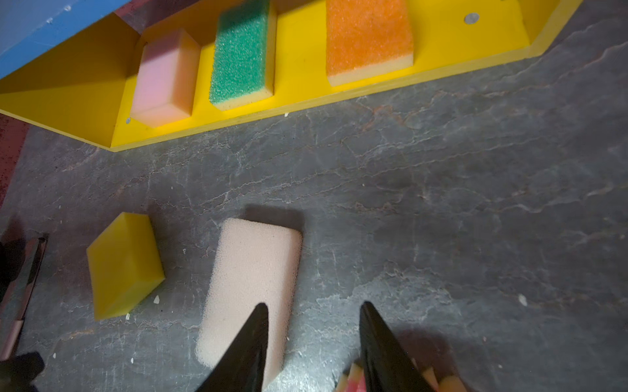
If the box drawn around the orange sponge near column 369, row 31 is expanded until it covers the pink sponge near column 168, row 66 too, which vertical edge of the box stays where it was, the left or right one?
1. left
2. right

2

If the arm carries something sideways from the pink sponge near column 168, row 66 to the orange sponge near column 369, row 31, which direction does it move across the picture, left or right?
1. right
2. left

1

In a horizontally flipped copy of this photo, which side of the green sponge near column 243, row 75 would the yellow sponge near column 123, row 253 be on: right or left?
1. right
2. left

1

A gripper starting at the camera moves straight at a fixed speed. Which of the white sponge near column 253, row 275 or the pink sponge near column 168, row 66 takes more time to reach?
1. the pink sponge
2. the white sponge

1

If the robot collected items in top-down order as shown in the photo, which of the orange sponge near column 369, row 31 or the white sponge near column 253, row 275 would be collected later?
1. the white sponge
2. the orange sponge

1

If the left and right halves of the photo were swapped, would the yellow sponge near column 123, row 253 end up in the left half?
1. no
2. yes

1

